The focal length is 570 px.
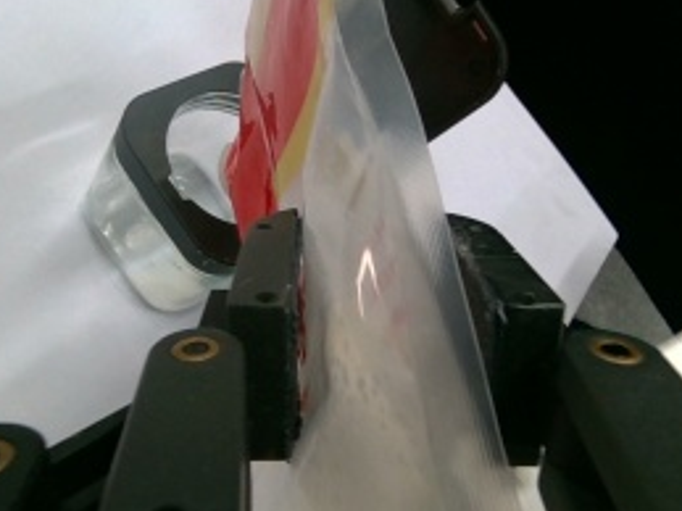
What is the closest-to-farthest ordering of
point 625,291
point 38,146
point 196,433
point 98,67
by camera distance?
point 196,433, point 38,146, point 98,67, point 625,291

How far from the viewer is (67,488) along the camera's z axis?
64 mm

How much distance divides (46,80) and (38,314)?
0.115 m

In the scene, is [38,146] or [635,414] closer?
[635,414]

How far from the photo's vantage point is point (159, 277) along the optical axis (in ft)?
0.775

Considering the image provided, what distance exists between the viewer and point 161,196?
7.70 inches

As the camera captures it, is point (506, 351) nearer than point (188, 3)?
Yes

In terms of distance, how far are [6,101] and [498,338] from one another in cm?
26.1

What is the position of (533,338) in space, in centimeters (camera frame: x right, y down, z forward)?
(2.6, 1.1, 8.0)

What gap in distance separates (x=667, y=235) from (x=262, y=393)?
104.0 cm

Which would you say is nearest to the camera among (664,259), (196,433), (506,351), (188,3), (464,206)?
(196,433)

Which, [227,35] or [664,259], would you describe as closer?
[227,35]

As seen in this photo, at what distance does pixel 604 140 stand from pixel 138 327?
33.14 inches

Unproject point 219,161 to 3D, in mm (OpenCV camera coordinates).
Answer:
(-66, -51, 305)

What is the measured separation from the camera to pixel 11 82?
25.7cm

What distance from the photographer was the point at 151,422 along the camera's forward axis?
0.061m

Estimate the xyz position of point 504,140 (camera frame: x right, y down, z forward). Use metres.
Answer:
(0.125, -0.088, 0.446)

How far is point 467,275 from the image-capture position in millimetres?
90

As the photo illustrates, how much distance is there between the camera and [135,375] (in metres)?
0.250

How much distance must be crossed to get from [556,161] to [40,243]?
394 mm

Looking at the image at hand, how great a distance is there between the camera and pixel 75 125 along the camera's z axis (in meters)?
0.268

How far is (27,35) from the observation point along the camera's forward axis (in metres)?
0.268

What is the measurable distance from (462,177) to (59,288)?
0.902 ft
